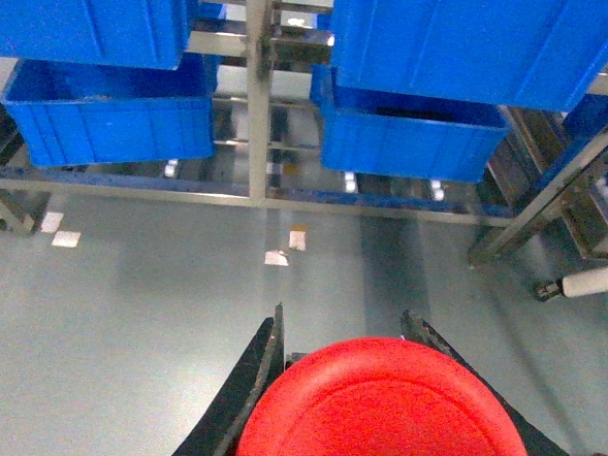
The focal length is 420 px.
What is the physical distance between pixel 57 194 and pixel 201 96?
659 millimetres

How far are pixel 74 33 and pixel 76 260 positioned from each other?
802 mm

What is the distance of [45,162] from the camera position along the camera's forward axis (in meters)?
0.965

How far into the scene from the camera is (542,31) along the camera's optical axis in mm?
485

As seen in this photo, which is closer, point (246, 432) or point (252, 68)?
point (246, 432)

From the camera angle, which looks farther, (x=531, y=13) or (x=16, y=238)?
(x=16, y=238)

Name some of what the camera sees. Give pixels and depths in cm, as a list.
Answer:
- red button (382,412): 6.1 cm

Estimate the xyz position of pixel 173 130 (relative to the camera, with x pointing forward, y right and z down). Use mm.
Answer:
(974, -303, -226)

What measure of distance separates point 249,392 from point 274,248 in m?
1.169

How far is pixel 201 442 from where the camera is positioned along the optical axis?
60 mm

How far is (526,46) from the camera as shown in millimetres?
499

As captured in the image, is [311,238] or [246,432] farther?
[311,238]

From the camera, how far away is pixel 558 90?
1.778 feet

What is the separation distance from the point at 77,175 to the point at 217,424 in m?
1.060

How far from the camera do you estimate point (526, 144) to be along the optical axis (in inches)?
45.62

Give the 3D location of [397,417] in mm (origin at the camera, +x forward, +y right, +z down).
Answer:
(61, 14, 28)

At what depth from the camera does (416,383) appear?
0.211ft

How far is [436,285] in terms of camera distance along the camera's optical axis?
47.77 inches
